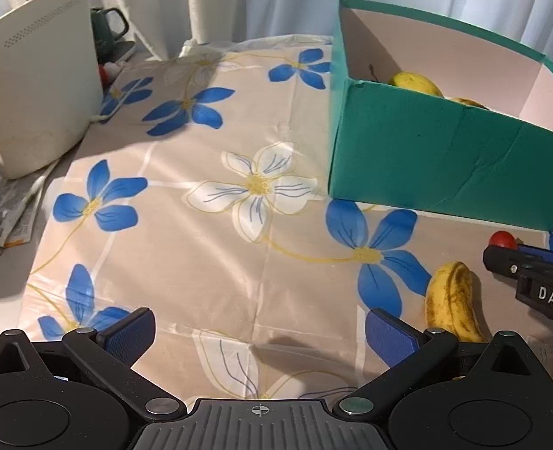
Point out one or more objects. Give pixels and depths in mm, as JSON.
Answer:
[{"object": "spotted yellow banana", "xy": [452, 301], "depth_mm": 184}, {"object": "tomato", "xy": [503, 239], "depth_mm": 217}, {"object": "box", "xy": [456, 160], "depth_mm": 210}, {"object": "white router", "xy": [34, 94], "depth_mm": 255}, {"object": "dark mug", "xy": [108, 26], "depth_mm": 431}]

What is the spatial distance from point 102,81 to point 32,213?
8.73 inches

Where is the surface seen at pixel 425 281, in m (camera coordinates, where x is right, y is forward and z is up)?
(0.111, 0.226, -0.041)

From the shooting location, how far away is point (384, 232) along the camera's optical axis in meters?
0.251

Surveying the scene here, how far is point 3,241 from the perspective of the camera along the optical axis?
0.261m

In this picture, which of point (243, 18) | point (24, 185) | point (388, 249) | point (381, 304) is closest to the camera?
point (381, 304)

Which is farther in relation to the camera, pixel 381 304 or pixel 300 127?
pixel 300 127

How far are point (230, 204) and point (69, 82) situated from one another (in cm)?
25.0

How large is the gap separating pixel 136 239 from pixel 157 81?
251 millimetres

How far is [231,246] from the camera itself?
244mm

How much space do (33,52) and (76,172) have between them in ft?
0.466

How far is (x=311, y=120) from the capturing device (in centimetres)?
33.1

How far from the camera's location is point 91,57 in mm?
337

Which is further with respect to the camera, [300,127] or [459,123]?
[300,127]

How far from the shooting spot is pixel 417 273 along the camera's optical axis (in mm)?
231

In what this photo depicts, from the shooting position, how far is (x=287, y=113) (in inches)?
13.25

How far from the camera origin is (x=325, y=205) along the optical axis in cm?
26.6

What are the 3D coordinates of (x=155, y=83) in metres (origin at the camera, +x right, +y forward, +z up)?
(-0.157, 0.386, 0.187)
